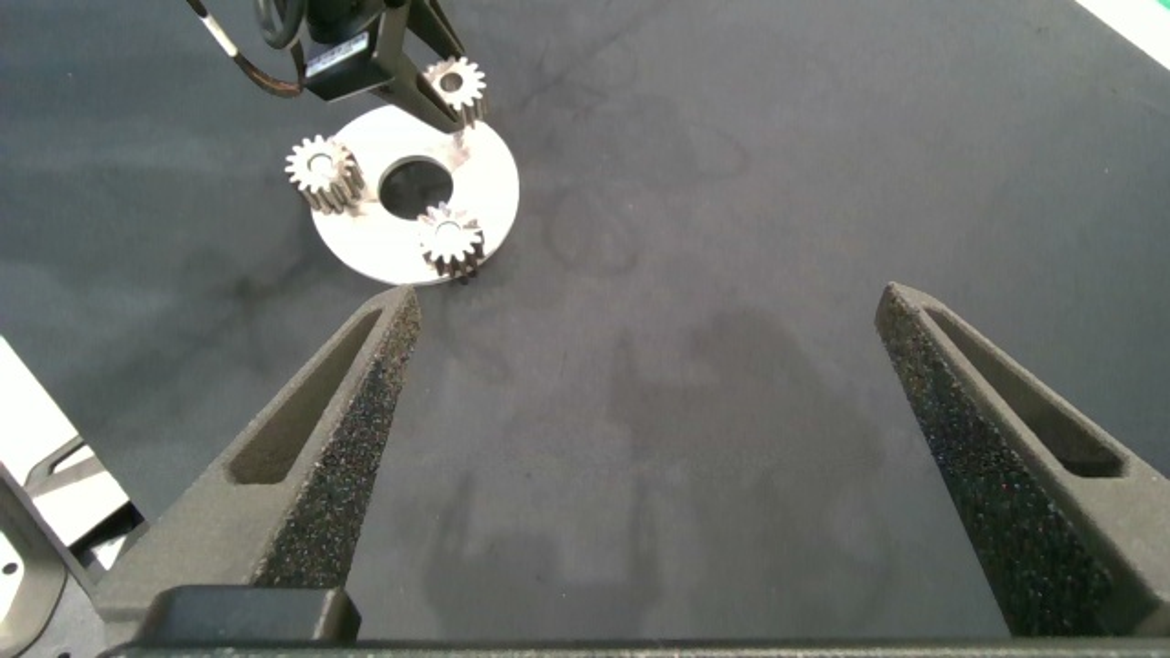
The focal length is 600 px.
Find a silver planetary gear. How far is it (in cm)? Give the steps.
Location: (322, 170)
Edge pixels: (302, 143), (351, 205)
Apparent size = sqrt((351 - 302)^2 + (205 - 143)^2) = 79 px
Real size ≈ 4.8 cm
Distance = focal length * real size / apparent size = 600 * 4.8 / 79 = 36.5 cm
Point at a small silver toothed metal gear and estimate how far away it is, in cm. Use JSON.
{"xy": [448, 229], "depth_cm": 37.8}
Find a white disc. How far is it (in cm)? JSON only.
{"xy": [372, 238], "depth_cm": 39.0}
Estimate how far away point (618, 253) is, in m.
0.408
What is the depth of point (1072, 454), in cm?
8.4
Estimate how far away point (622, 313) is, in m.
0.395
